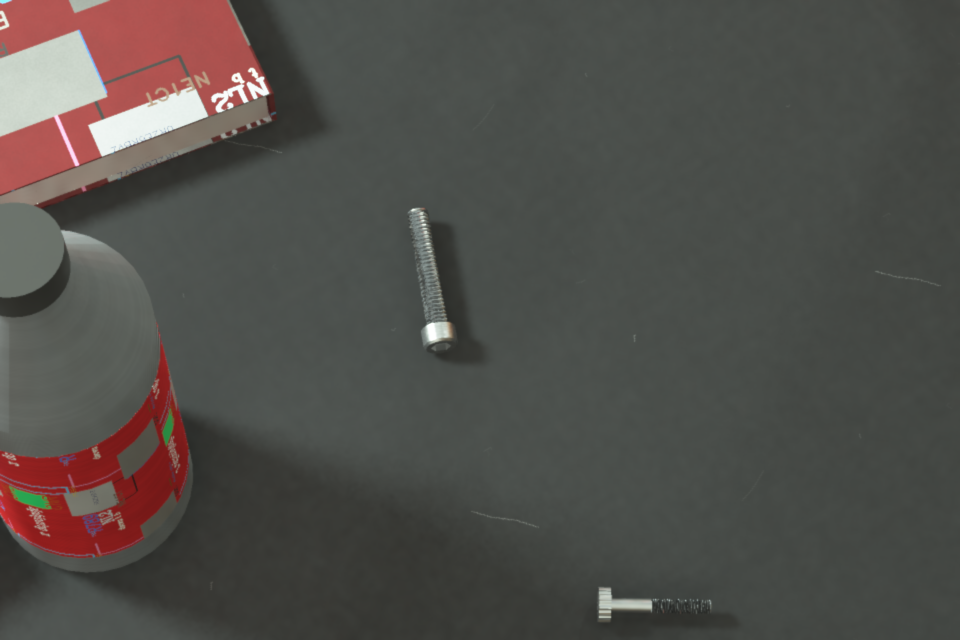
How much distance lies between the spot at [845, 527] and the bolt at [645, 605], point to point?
7.8 cm.
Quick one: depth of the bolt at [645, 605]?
79.7 cm.
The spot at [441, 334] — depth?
83.5 cm.
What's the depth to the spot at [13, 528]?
79.4 cm.
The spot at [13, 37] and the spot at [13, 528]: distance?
19.4 cm.
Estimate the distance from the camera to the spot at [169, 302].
85.2 cm.
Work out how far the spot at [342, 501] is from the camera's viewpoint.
82.0 cm.
